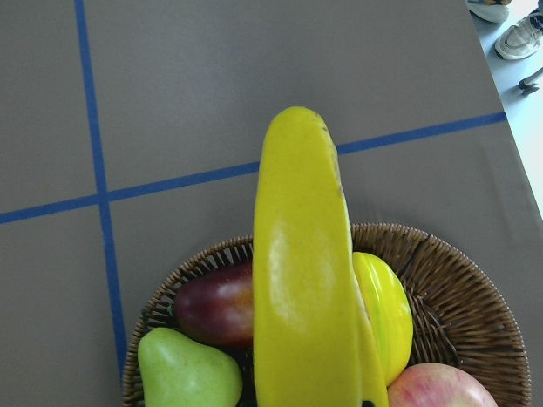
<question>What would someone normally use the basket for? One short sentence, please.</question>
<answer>It is normally used for holding or carrying things such as fruit.</answer>
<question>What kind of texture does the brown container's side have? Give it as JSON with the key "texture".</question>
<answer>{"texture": "woven"}</answer>
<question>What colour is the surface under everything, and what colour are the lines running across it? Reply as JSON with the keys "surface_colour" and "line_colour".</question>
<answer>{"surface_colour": "grey", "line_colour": "blue"}</answer>
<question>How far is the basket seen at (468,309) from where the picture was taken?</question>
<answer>34.5 cm</answer>
